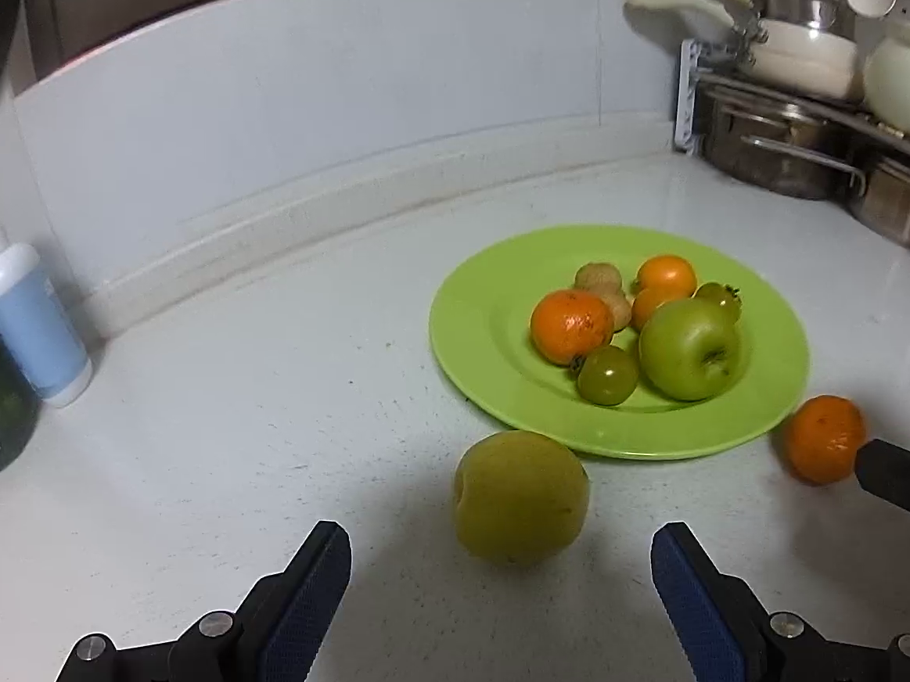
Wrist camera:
| more remote of the green plate at (476, 333) and the yellow-green fruit at (520, 497) | The green plate. |
| more remote of the white table at (272, 435) and the green apple at (691, 350) | The white table. |
| the yellow-green fruit at (520, 497) measured width | 47 mm. |
